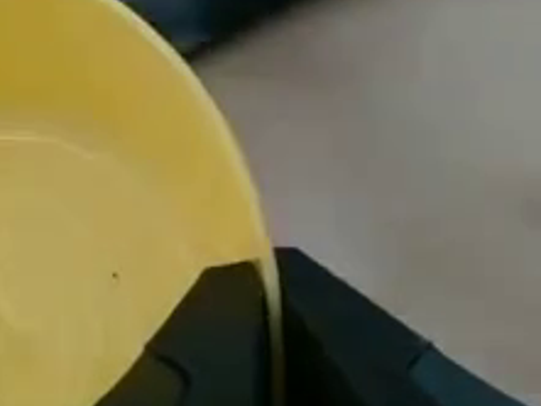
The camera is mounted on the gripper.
How far does the camera sit from pixel 334,40?

47.8 centimetres

Which of the two, pixel 145,79 or pixel 334,387, is further from the camera?

Pixel 145,79

From pixel 334,40, how far is pixel 145,79?

37.8 centimetres

At what distance from the camera does pixel 324,211 appear?

40.6 centimetres

